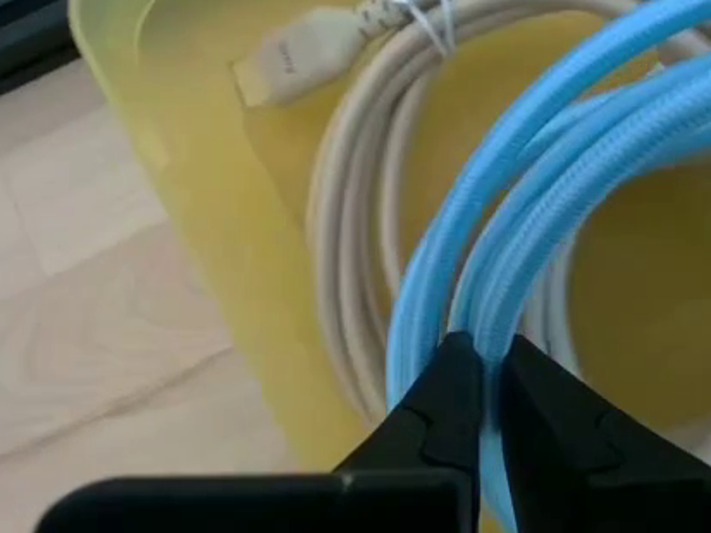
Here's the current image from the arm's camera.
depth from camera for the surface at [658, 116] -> 78 mm.
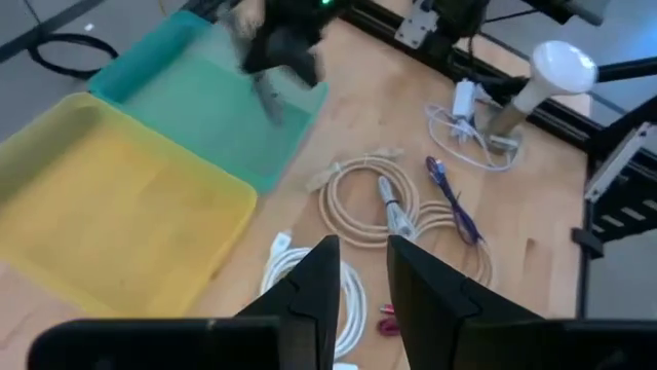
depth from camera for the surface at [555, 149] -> 630 mm.
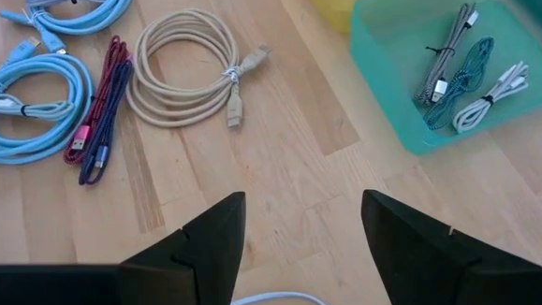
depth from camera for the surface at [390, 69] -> 314 mm.
